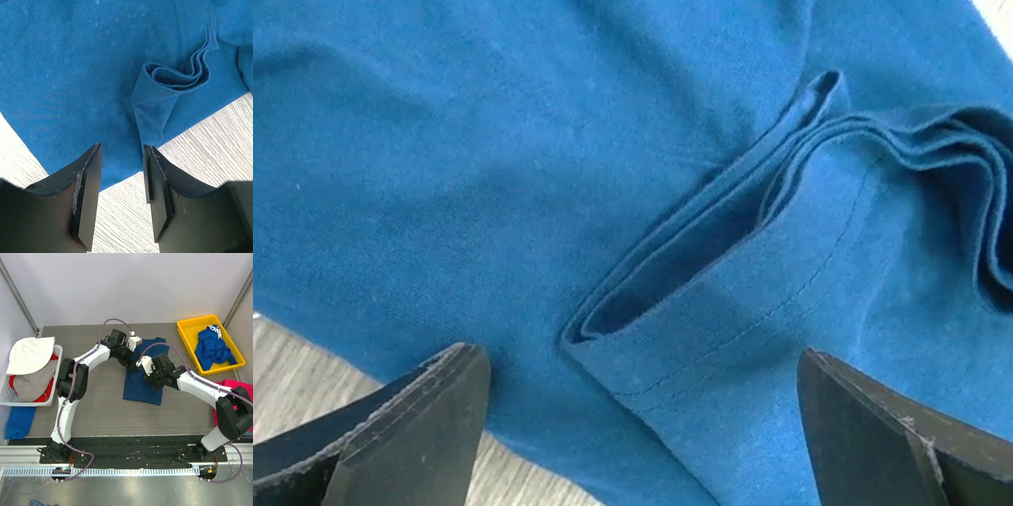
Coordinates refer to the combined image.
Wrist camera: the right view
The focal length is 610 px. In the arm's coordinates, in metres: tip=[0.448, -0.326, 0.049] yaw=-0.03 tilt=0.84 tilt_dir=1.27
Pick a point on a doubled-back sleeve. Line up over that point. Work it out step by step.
Doubled-back sleeve: at (777, 275)
Spot straight below the gripper: (641, 359)
Error right in the picture ≈ 0.032 m
Error up in the picture ≈ 0.021 m
Picture right, in the arm's axes = (cos(yaw), sin(yaw)) = (cos(-0.03), sin(-0.03)) = (1.000, -0.030)
Picture up, in the arm's axes = (-sin(yaw), cos(yaw)) = (0.030, 1.000)
Move = error right · picture right + error up · picture up = 0.032 · (1.000, -0.030) + 0.021 · (0.030, 1.000) = (0.033, 0.020) m
Target = tip + move = (0.448, -0.326) + (0.033, 0.020) = (0.481, -0.306) m
Length of the move = √(0.033² + 0.020²) = 0.039 m
Lined up before moving (within 0.02 m)? 0.039 ≥ 0.02, so no
